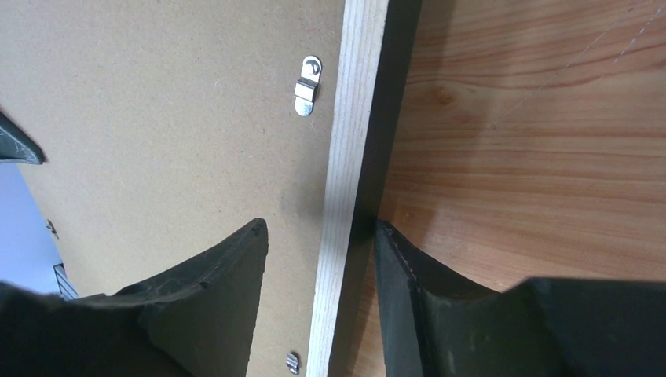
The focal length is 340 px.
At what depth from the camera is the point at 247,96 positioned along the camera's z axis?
0.163 m

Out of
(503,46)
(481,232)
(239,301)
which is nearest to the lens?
(239,301)

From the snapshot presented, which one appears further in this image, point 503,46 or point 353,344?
point 353,344

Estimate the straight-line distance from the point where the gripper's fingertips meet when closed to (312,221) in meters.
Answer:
0.018

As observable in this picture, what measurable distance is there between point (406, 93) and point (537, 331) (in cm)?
14.2

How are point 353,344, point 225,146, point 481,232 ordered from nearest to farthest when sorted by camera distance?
1. point 481,232
2. point 225,146
3. point 353,344

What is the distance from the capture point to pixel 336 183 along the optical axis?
134 millimetres

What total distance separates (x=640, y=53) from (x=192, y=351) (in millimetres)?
156

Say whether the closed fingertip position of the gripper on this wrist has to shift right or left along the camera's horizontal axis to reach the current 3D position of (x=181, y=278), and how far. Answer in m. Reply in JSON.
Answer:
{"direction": "left", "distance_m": 0.030}

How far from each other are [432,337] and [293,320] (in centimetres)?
16.4

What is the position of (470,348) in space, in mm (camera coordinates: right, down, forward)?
(20, 22, 46)

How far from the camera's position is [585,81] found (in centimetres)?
11.8

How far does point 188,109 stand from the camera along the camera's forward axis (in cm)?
18.7

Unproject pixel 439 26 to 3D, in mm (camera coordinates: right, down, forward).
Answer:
(47, -69, 144)

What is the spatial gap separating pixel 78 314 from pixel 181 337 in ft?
0.085

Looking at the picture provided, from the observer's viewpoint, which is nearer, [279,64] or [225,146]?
[279,64]

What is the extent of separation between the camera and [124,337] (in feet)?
0.173

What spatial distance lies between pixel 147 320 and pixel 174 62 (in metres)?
0.162

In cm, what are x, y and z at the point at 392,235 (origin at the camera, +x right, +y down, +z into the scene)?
(2.2, 1.7, 11.6)

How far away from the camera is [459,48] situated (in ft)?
0.463

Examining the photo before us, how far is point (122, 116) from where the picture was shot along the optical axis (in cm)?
21.7

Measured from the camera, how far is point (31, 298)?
38 millimetres

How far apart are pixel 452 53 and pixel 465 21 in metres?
0.013

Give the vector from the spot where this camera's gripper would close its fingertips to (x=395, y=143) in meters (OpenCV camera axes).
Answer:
(0.039, -0.040, 0.020)

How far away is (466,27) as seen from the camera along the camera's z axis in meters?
0.138

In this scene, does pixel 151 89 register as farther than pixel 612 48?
Yes

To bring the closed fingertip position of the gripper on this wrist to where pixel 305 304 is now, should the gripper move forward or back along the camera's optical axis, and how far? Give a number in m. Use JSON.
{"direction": "forward", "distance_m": 0.043}
